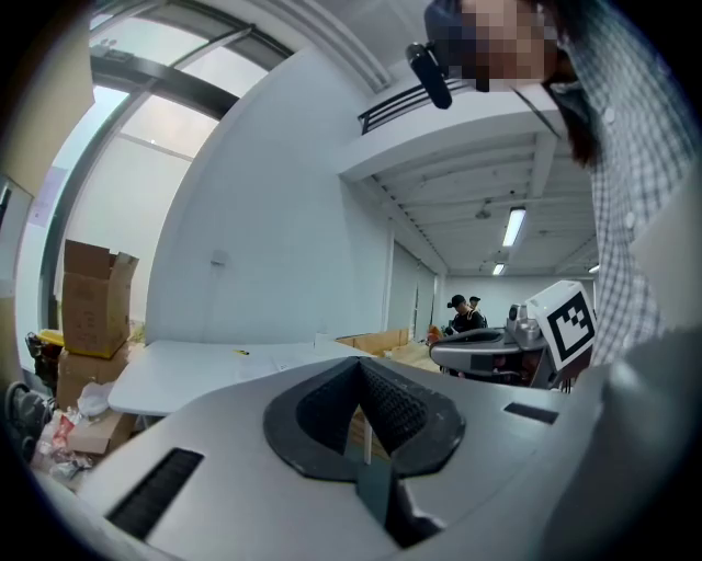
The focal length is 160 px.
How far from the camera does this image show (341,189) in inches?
61.81

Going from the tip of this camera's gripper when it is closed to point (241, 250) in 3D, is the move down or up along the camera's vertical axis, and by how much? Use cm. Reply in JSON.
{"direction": "up", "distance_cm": 24.3}

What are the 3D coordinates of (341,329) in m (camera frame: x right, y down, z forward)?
(-0.113, 0.487, 1.598)

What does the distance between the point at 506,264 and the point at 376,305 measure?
3.728 m

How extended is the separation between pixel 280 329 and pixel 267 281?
1.191 ft

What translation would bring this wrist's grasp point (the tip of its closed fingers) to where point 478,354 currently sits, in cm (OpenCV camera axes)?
(12.4, 2.5, 3.1)

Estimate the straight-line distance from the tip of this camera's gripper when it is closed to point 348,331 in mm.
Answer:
1629

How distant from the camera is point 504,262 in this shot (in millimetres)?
3284

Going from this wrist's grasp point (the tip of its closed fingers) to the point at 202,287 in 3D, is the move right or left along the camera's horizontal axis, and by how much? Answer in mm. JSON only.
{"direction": "left", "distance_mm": 865}

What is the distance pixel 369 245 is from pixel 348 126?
1561 millimetres

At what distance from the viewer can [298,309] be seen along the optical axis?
4.077ft

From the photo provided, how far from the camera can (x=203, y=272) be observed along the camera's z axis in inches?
29.70

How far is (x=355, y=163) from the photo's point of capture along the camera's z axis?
4.624 ft

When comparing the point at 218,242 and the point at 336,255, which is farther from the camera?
the point at 336,255

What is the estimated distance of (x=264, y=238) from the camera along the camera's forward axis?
103.5cm

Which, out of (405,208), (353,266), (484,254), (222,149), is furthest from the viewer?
(484,254)

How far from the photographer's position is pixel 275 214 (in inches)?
42.62

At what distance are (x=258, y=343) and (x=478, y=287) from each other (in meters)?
5.214

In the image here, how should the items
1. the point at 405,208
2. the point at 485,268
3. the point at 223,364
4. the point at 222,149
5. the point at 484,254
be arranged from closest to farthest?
1. the point at 223,364
2. the point at 222,149
3. the point at 405,208
4. the point at 484,254
5. the point at 485,268

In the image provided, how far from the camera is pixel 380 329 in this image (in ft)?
7.045

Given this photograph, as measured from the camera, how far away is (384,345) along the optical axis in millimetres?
2093

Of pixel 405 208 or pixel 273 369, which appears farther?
pixel 405 208

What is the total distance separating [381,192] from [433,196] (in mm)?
715

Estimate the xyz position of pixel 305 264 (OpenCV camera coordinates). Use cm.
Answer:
(-37.9, -12.5, 128.5)

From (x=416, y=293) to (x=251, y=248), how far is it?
11.222 ft

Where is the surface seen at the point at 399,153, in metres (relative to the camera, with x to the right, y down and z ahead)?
(0.414, -1.125, 1.232)

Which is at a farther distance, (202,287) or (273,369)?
(202,287)
